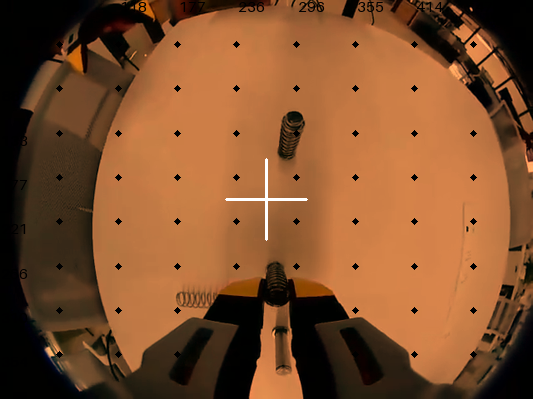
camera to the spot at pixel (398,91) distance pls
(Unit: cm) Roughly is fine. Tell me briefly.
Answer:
I'd estimate 18 cm.
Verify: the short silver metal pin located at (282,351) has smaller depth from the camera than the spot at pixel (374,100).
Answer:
Yes.
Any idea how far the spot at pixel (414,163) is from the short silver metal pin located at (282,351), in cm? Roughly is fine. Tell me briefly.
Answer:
Estimated: 24 cm.
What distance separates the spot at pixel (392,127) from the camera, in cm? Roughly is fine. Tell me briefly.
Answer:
Close to 17 cm.
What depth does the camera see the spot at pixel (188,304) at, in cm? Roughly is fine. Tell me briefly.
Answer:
I'd say 14 cm.
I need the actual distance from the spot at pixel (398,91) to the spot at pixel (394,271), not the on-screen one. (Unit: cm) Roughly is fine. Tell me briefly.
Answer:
25 cm or so.
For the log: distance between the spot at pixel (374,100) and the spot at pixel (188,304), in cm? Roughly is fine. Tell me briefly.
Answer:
roughly 32 cm
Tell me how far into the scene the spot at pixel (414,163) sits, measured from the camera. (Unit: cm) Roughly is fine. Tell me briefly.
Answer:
Its depth is about 16 cm.
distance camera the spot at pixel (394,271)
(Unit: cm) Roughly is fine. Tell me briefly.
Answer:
Somewhere near 15 cm.
